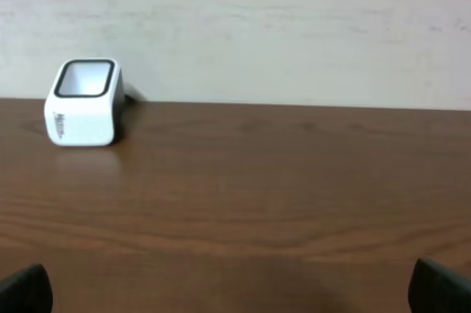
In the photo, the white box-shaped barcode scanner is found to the left of the gripper.
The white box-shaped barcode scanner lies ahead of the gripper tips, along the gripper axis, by 0.368 metres.
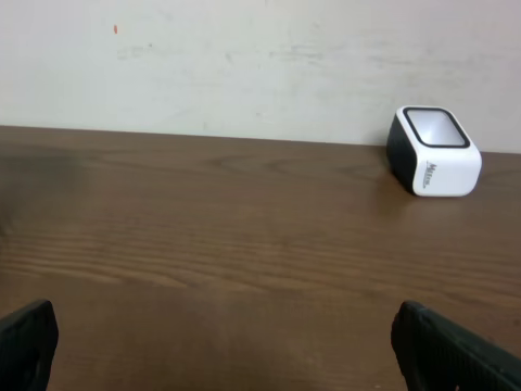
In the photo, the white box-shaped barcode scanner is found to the right of the gripper.
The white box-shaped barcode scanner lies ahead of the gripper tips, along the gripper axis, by 0.345 metres.
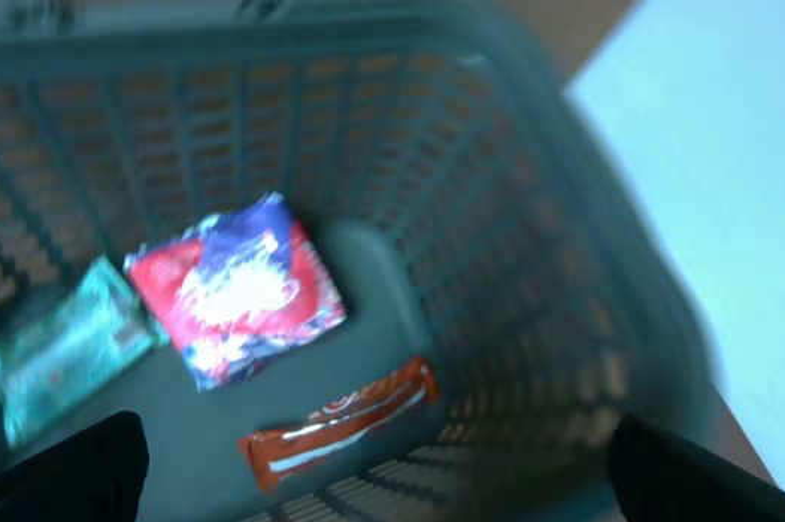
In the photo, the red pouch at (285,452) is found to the left of the gripper.
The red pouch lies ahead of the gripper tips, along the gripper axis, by 0.214 metres.
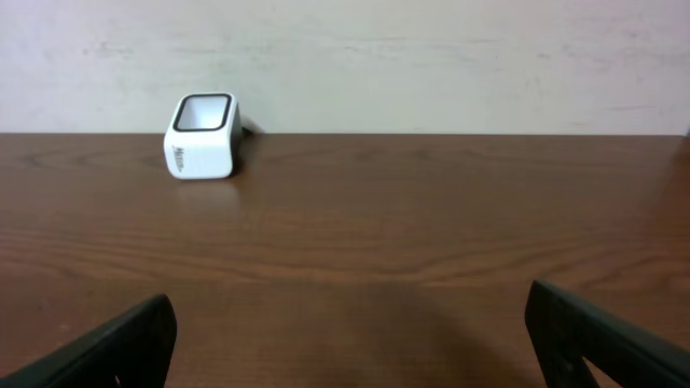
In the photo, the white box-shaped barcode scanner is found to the left of the gripper.
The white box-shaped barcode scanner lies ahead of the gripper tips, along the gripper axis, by 0.364 metres.
